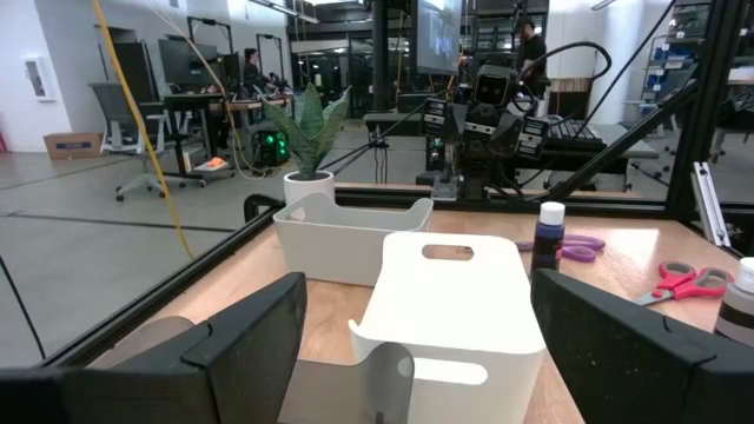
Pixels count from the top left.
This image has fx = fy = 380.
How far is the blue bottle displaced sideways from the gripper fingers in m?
0.184 m to the right.
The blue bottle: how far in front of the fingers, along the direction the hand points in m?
About 0.309 m.
